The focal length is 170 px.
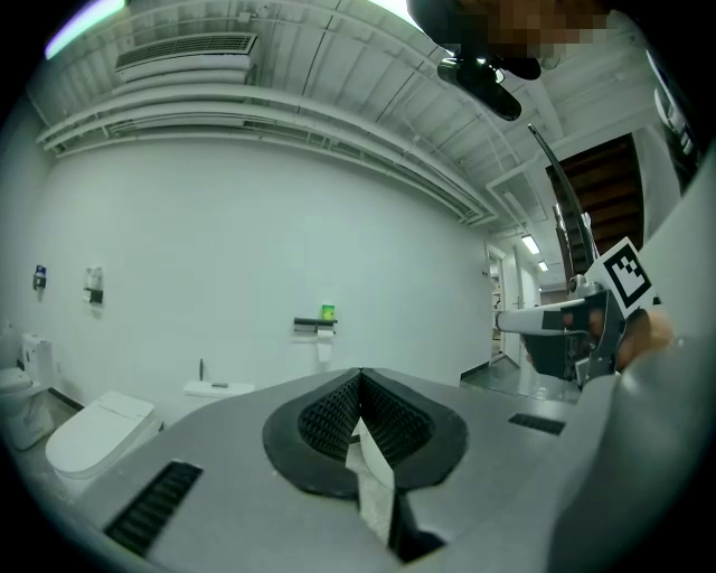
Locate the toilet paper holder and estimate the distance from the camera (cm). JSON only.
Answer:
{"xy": [316, 323], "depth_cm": 110.1}

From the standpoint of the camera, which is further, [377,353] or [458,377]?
[458,377]

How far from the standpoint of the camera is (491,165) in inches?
56.85

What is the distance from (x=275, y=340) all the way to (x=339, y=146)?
5.667ft

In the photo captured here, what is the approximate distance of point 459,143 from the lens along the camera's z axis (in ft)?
4.266

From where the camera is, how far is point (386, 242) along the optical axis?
152.7 cm

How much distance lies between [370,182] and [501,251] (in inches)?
125.80

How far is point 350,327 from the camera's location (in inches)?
50.20

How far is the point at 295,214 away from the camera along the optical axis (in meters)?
1.186

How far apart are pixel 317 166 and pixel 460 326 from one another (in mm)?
2360

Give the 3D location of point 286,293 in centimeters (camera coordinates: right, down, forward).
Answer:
(-48.9, 4.8, 110.2)

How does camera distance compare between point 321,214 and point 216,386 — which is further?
point 321,214

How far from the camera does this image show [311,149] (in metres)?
1.187

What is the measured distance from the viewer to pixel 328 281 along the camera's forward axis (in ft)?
4.076

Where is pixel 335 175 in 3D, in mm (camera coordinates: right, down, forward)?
(-216, -1026, 1379)

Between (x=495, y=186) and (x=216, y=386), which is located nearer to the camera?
(x=216, y=386)

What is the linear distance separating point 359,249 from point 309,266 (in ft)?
1.483

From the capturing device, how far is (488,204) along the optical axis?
1.755 m
